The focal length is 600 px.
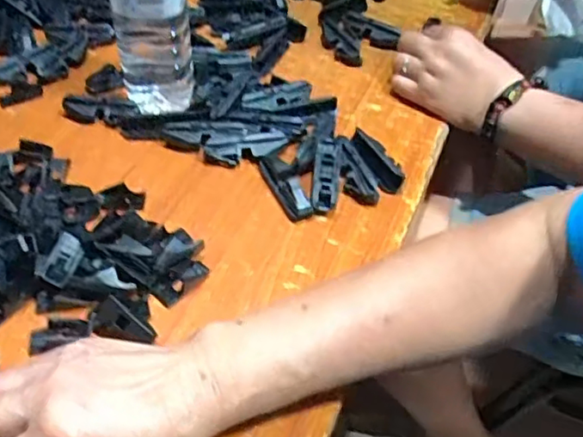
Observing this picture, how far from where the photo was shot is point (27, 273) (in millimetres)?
420

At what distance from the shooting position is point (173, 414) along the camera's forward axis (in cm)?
30.3

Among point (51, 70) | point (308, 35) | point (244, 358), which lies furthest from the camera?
point (308, 35)

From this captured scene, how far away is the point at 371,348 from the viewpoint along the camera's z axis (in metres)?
0.328

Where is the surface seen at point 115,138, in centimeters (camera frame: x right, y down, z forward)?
(-16.2, -7.4, 54.5)

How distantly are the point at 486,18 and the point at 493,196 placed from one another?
0.720 feet

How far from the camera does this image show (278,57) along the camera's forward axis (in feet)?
2.141

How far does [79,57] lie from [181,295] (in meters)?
0.323

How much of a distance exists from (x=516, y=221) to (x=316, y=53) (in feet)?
1.224

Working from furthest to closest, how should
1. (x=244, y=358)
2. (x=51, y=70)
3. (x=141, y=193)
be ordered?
1. (x=51, y=70)
2. (x=141, y=193)
3. (x=244, y=358)

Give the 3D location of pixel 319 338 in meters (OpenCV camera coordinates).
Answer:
(0.015, 0.065, 0.325)

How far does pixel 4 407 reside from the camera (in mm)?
300

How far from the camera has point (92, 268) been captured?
427 mm

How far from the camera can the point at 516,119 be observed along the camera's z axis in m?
0.526

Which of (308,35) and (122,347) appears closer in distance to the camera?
(122,347)

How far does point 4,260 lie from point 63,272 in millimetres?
39

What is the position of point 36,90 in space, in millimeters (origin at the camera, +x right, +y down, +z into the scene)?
(-252, -126, 581)

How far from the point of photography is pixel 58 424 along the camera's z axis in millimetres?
280

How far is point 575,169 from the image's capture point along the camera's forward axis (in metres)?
0.509

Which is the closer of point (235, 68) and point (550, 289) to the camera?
point (550, 289)

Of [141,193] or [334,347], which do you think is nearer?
[334,347]

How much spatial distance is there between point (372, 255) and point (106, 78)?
32.0 centimetres

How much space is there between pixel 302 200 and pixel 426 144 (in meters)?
0.149
